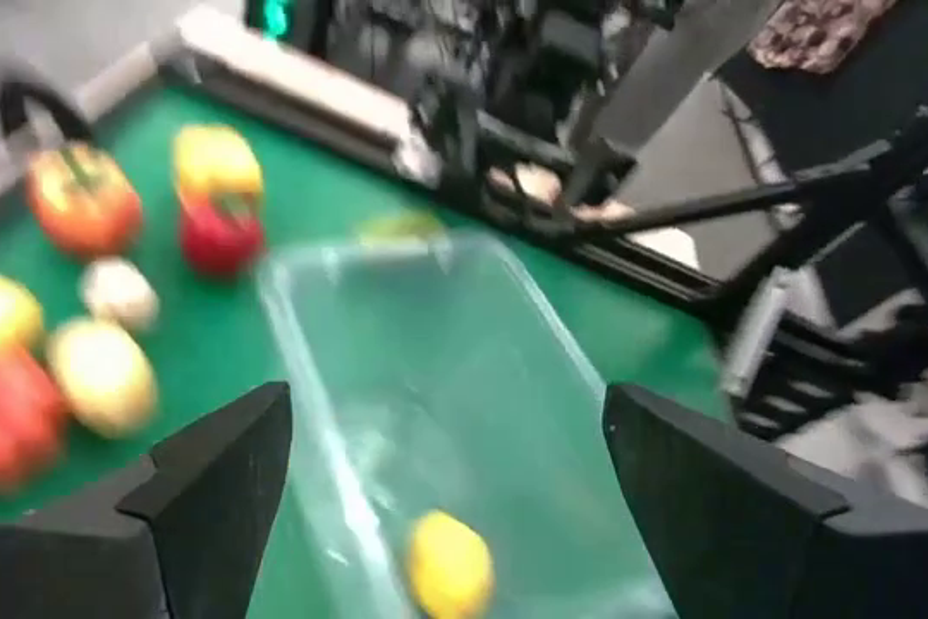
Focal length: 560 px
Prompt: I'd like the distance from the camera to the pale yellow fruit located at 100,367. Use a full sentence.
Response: The pale yellow fruit located at 100,367 appears at a camera distance of 14.0 inches.

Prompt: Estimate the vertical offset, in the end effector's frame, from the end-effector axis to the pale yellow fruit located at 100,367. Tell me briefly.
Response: Shift 3.8 inches down.

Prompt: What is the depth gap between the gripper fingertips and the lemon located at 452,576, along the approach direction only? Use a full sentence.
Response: The gripper's remaining advance to be level with the lemon located at 452,576 is 7.2 inches.

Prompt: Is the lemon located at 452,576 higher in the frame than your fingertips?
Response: No.

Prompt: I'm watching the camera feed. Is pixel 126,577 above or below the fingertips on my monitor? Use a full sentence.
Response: Pixel 126,577 appears below the fingertips in the photo.

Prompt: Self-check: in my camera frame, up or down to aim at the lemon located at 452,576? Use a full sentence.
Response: For the jaws to point directly at the lemon located at 452,576, the camera frame direction is down.

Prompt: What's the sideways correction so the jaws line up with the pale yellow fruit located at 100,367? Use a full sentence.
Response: In the left-right direction, the pale yellow fruit located at 100,367 is displaced from the claw by 8.1 inches left.

